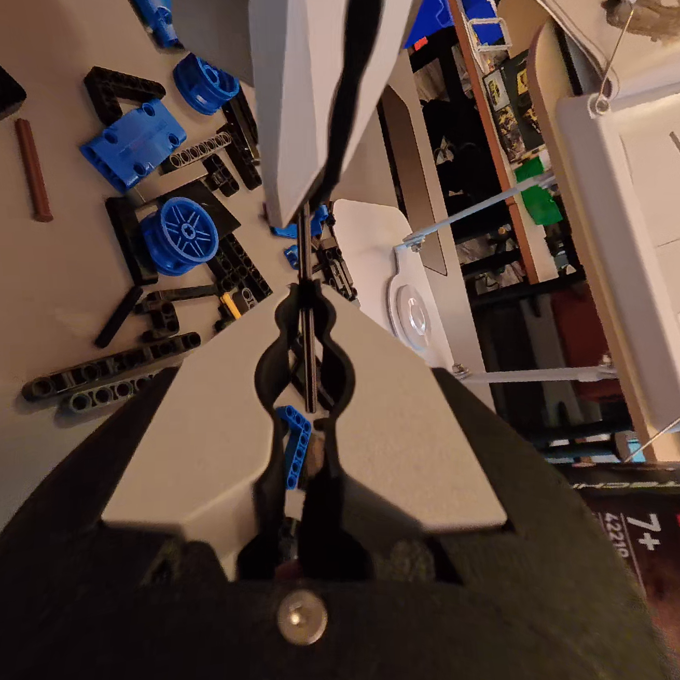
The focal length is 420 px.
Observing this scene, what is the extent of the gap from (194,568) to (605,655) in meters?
0.052

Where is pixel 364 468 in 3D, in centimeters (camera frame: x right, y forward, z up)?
(0.4, 7.3, -2.2)

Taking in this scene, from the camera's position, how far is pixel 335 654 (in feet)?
0.156

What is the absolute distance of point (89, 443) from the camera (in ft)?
0.239

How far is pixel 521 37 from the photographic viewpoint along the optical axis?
5.751 ft

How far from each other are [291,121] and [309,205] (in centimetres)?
3.3

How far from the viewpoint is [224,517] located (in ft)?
0.216

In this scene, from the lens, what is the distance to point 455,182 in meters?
2.270

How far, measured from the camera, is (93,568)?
5.6 centimetres

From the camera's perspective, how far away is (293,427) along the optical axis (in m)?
0.229

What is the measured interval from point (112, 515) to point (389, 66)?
0.497 ft

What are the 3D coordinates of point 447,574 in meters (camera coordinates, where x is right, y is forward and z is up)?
(0.015, 0.061, -0.033)

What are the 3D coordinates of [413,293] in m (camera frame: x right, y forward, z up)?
(0.066, 0.401, 0.045)

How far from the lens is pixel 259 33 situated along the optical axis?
10.1 cm

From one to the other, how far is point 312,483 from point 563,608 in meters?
0.187

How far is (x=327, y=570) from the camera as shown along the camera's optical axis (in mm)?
215
